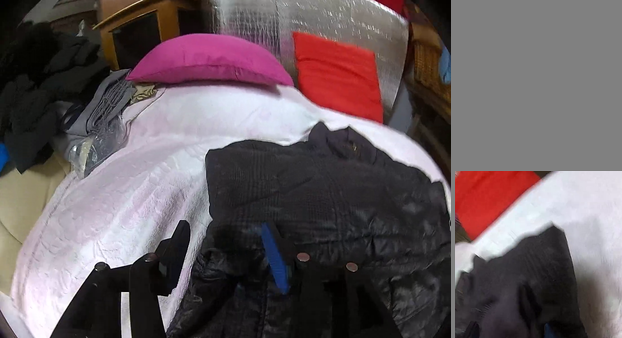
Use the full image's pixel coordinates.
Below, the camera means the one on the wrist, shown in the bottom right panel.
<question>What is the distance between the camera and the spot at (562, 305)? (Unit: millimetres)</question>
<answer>119 millimetres.</answer>
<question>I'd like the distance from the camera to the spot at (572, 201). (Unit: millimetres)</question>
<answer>271 millimetres.</answer>
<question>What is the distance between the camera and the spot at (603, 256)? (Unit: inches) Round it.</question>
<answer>7 inches.</answer>
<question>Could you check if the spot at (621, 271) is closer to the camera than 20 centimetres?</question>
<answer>Yes.</answer>
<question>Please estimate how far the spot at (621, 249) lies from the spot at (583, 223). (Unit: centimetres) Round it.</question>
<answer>8 centimetres.</answer>
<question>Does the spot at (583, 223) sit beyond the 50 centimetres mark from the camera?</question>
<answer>No.</answer>
